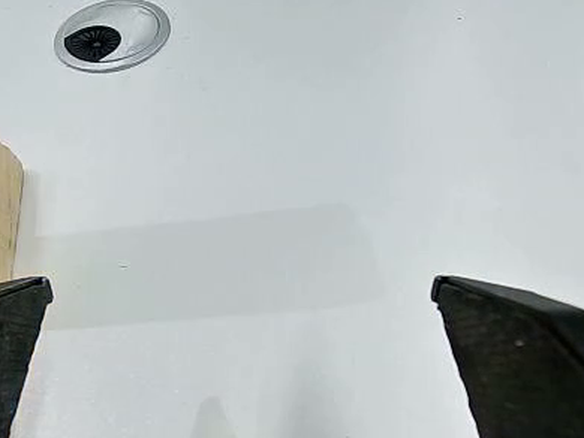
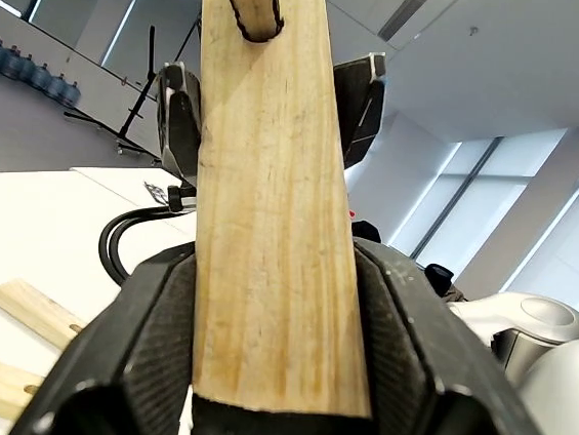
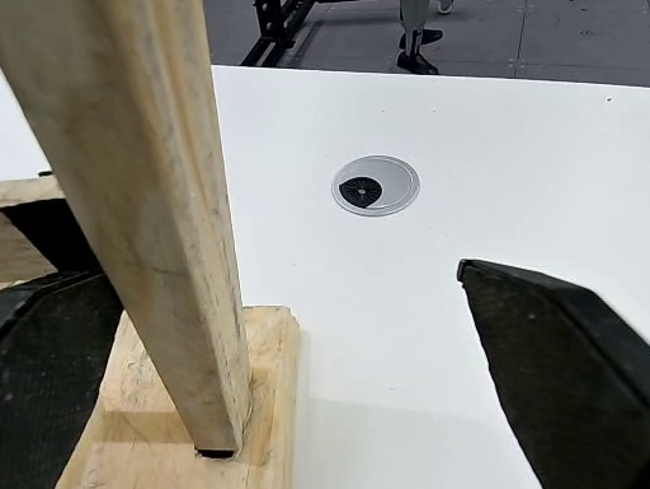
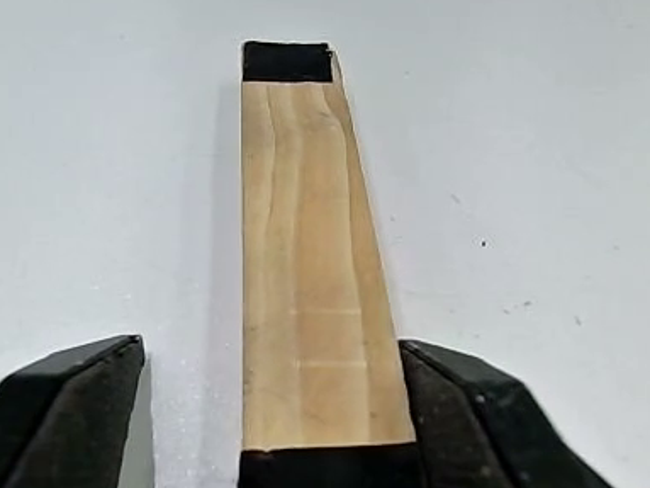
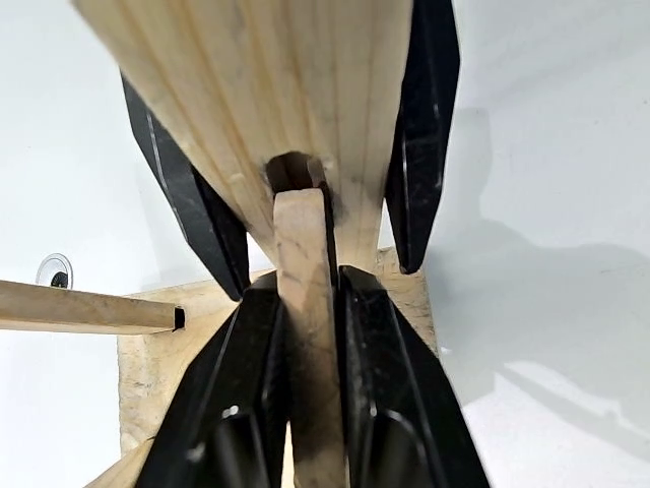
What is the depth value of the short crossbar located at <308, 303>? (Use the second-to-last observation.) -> Approximately 96 mm
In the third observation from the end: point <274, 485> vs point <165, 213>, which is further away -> Point <274, 485>
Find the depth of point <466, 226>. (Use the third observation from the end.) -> Approximately 239 mm
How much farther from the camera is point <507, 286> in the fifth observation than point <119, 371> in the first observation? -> 33 mm
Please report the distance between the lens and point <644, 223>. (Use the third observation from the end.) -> Approximately 226 mm
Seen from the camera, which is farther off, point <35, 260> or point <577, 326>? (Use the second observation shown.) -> Point <35, 260>
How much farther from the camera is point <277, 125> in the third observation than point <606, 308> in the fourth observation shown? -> 203 mm
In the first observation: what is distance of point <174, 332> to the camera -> Approximately 146 mm
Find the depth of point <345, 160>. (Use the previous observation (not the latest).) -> Approximately 122 mm
